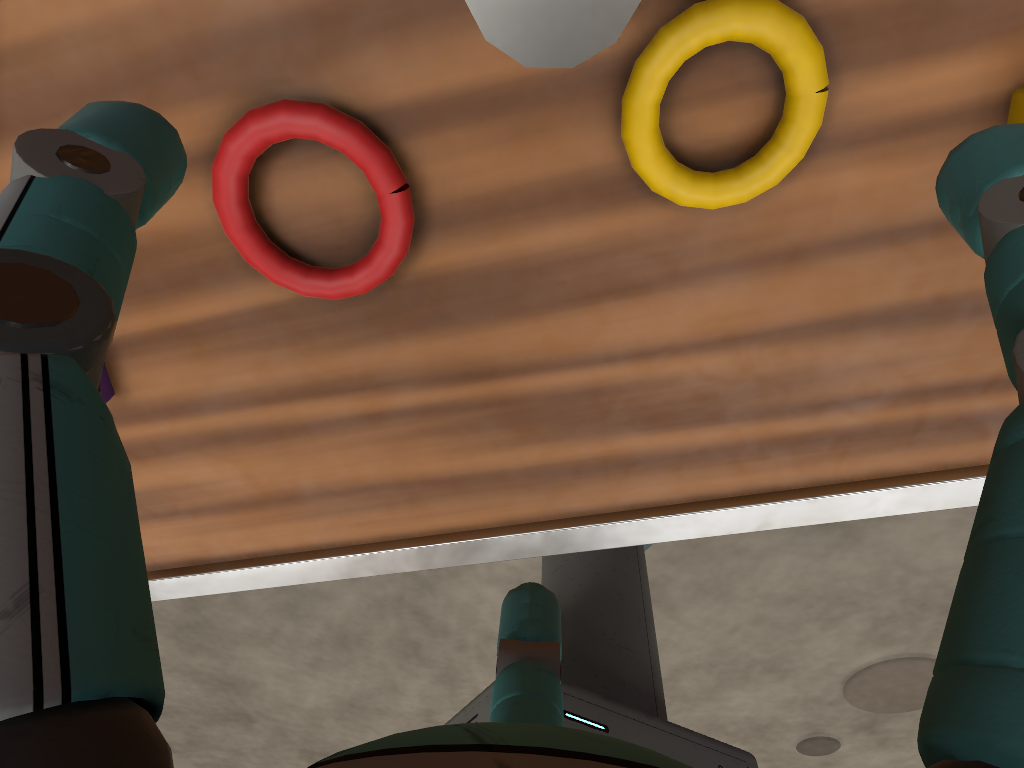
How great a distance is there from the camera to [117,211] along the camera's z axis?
0.108 metres

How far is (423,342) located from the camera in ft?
1.266

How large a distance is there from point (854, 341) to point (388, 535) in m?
0.360

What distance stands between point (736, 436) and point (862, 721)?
243.6 cm

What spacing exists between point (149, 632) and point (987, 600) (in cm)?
8.8

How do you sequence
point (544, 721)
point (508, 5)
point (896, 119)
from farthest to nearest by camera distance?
1. point (896, 119)
2. point (544, 721)
3. point (508, 5)

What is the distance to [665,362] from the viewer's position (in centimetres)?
38.3

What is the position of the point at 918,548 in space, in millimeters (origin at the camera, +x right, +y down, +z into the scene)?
(1111, 450, 1686)

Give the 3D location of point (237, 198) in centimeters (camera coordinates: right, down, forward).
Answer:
(-14.4, -9.7, 32.3)

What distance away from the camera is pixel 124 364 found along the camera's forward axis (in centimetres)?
41.1

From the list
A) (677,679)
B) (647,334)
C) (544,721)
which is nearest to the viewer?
(544,721)

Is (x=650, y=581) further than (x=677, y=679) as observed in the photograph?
No

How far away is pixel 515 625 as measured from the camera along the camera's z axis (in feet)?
0.679

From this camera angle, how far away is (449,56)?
29.1 cm

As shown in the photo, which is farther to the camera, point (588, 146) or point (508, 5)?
point (588, 146)

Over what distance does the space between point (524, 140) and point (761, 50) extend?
0.379ft

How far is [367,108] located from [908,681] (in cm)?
250.0

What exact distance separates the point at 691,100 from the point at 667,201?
0.162 ft

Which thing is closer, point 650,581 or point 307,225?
point 307,225

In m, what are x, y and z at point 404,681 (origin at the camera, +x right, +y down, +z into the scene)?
(-0.395, 1.094, 2.269)

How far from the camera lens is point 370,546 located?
1.639 ft

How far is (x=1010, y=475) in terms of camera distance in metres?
0.072

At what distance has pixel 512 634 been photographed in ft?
0.671
